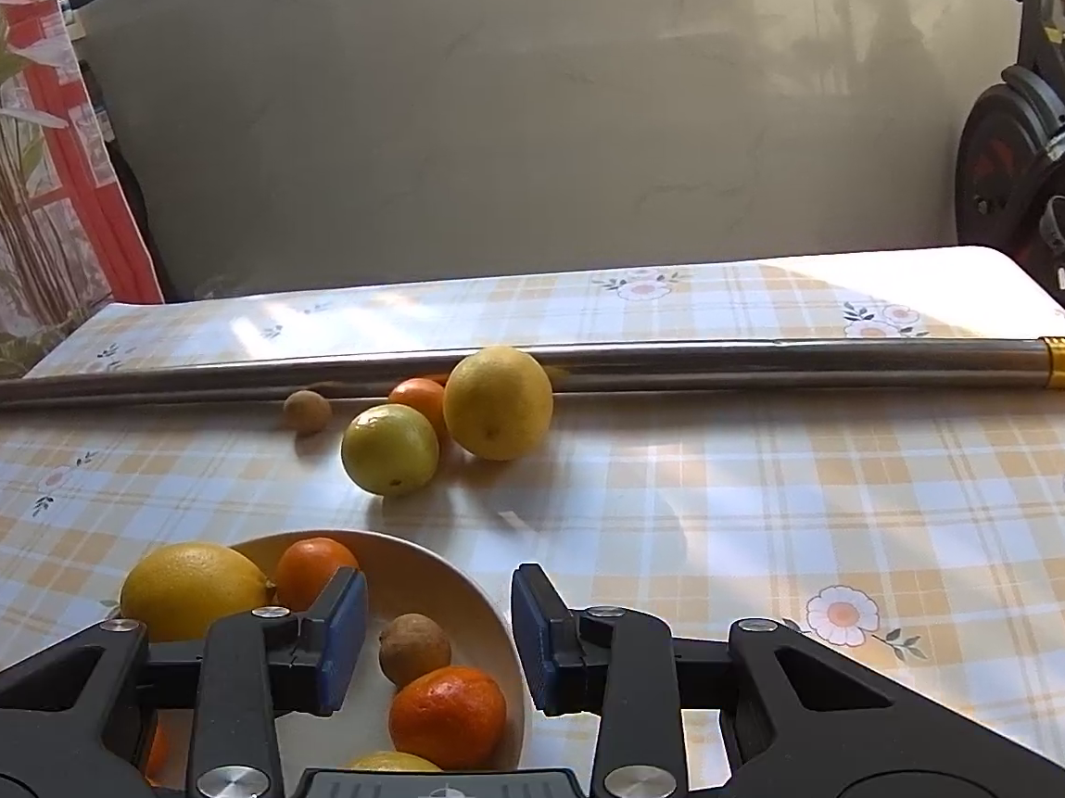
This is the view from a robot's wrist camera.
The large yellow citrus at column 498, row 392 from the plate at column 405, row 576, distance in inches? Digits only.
4.0
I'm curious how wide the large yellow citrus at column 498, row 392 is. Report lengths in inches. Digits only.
2.1
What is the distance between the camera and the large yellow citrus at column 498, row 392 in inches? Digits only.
13.2
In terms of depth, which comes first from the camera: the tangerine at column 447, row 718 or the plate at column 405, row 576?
tangerine
